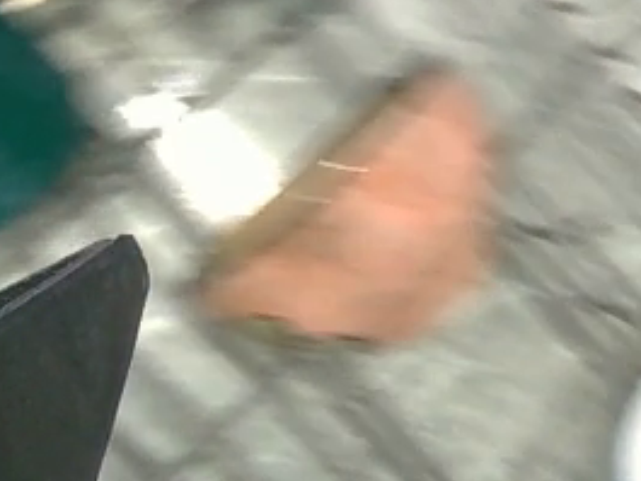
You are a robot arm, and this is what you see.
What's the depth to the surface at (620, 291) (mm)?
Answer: Around 447 millimeters.
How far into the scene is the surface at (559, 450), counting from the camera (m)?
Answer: Around 0.439 meters.
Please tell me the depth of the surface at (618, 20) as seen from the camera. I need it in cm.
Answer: Around 45.3 centimeters.
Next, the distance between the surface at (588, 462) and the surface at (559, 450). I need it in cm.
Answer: Around 1.6 centimeters.
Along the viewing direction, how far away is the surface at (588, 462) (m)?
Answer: Around 0.440 meters.
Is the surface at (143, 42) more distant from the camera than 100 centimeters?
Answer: Nope.
